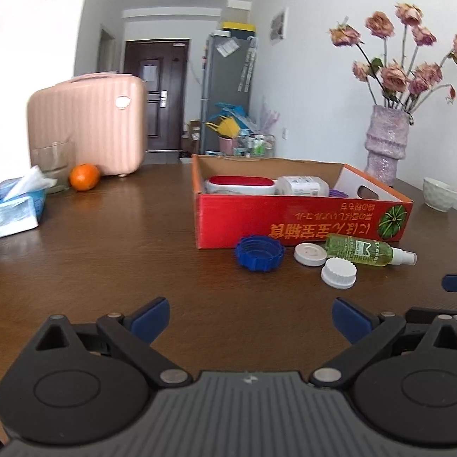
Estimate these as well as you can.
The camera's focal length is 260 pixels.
**Question:** Horizontal position check: is the red-topped case at x=241, y=185 right or left of the white bowl at x=440, y=193 in the image?
**Answer:** left

**Question:** From the camera's view, compared with the green spray bottle at x=364, y=250, is the red-topped case at x=241, y=185 right or left?
**Answer:** left

**Question:** State which way the red cardboard box at x=303, y=223 must move sideways for it to be horizontally centred in the photo.
**Answer:** left

**Question:** answer left or right: which way must the white bottle at x=303, y=185 move to be horizontally centred in the image?
**Answer:** left

